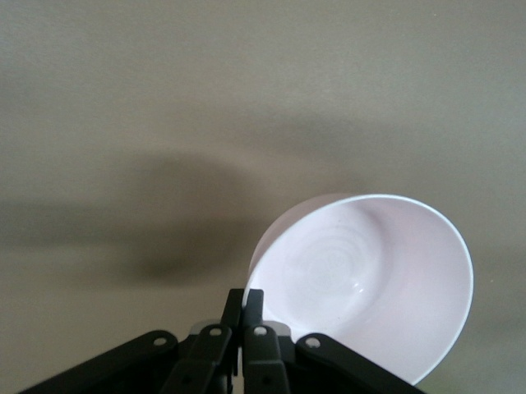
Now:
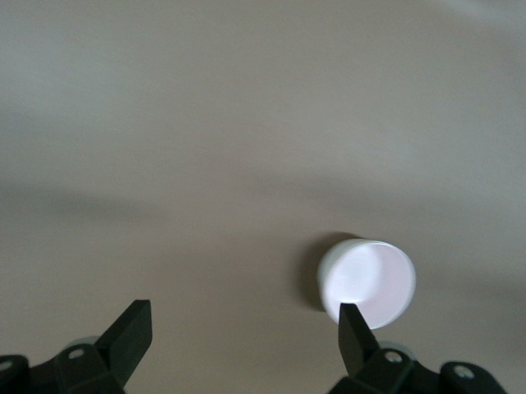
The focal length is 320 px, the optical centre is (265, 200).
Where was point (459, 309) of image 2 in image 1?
hidden
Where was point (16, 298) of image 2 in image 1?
out of view
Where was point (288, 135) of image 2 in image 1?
[238, 51]
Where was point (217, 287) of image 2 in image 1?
[154, 297]
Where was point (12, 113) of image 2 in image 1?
out of view
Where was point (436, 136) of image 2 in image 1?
[457, 45]
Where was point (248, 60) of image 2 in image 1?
out of view
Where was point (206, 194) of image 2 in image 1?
[112, 161]
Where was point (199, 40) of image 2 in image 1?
out of view
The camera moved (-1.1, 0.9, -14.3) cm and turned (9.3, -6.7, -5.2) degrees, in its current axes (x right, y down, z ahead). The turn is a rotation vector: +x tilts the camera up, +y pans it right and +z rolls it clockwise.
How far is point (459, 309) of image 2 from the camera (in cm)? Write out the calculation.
In image 1: hidden, so can't triangulate
Depth by eye ≈ 48.1 cm
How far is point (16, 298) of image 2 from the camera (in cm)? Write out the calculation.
In image 1: out of view, so can't triangulate
Depth by eye ≈ 37.2 cm
